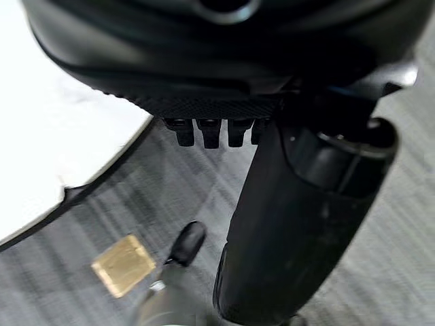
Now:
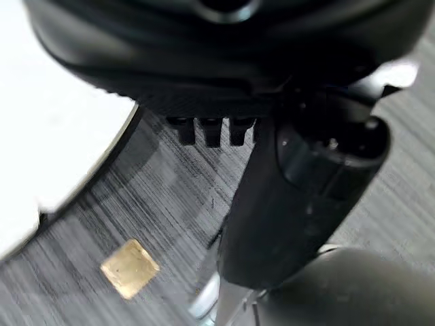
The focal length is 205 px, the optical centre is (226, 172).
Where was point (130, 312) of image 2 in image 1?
[123, 311]
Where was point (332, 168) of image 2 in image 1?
on the gripper
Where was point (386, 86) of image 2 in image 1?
on the gripper
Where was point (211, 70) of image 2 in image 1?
on the gripper
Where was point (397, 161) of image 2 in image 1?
hidden
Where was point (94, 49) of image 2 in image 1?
on the gripper
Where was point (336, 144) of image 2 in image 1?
on the gripper
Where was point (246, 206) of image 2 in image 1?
on the gripper
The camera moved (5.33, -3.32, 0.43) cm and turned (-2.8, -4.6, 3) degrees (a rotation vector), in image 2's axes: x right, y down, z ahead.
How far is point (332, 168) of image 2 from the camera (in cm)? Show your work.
Same point in image 1: it moves with the camera, so can't triangulate
Estimated depth ≈ 4.7 cm
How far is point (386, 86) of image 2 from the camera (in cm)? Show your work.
Same point in image 1: it moves with the camera, so can't triangulate
Estimated depth ≈ 5.5 cm
